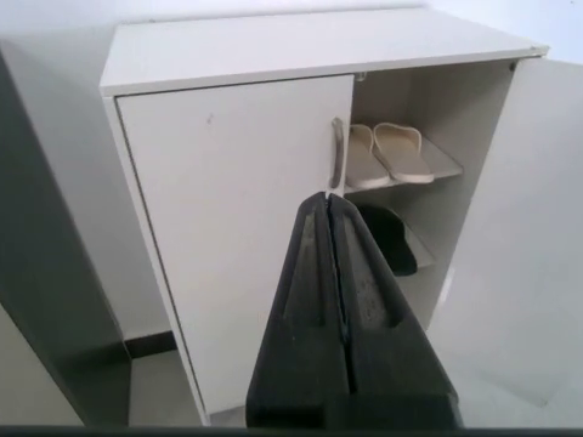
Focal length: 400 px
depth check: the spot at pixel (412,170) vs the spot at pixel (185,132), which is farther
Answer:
the spot at pixel (412,170)
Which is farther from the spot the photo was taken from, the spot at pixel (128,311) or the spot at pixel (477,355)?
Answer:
the spot at pixel (128,311)
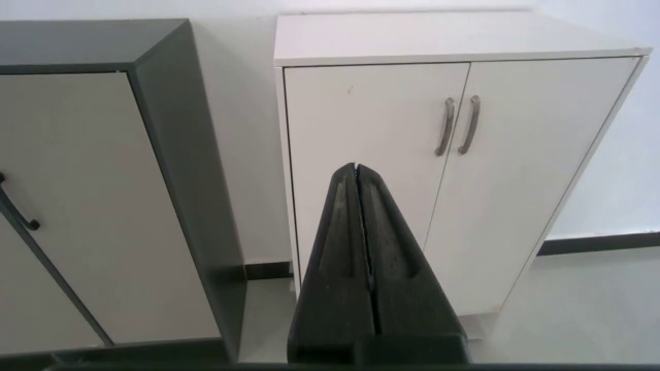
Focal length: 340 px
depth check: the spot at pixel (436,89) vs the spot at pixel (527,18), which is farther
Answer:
the spot at pixel (527,18)
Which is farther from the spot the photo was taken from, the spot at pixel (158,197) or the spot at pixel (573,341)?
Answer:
the spot at pixel (573,341)
